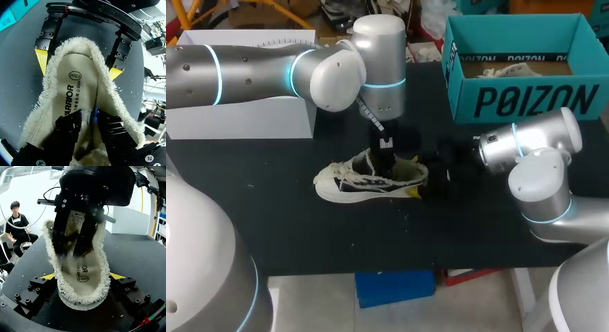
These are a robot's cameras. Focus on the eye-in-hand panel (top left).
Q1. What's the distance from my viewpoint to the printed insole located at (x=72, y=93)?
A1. 10.4 centimeters

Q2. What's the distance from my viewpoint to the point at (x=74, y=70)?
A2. 10.4 centimeters

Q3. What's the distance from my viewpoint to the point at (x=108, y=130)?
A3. 5.7 centimeters

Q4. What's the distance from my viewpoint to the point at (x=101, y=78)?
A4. 9.4 centimeters

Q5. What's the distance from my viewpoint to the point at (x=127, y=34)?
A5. 6.2 centimeters

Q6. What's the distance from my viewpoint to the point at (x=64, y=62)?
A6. 9.8 centimeters

